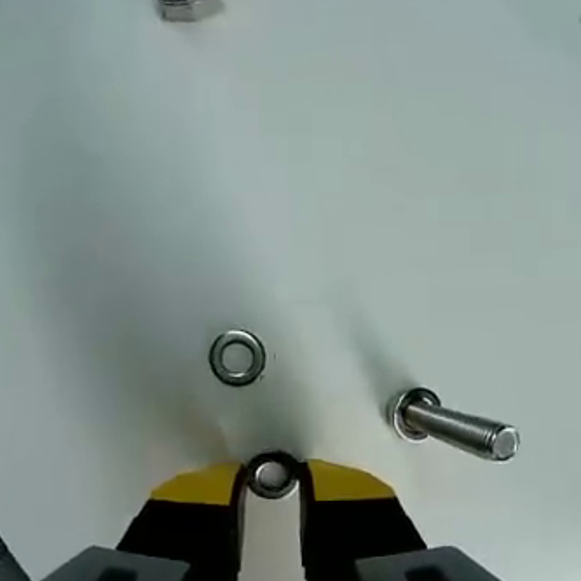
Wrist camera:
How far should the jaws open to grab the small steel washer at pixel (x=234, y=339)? 2.0 centimetres.
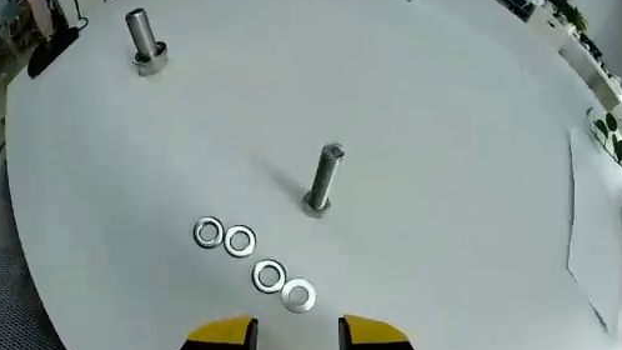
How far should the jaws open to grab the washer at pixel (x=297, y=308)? 1.9 centimetres.
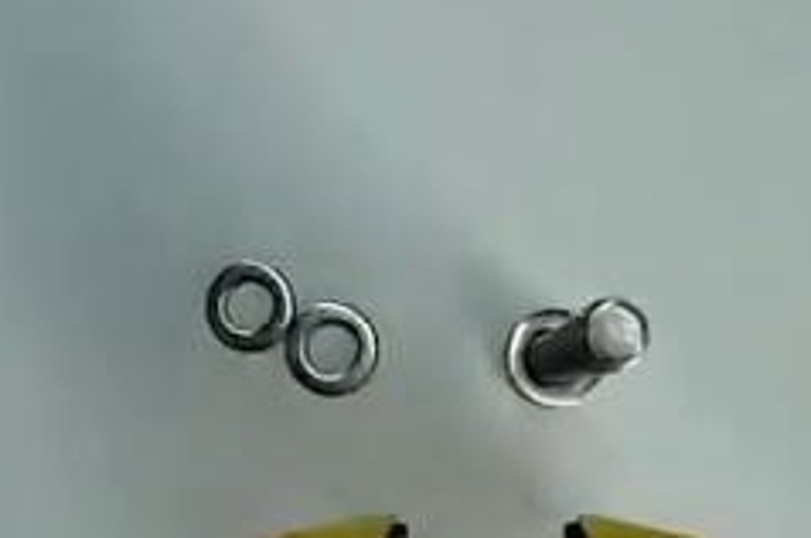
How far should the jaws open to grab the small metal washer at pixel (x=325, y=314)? 2.0 centimetres.
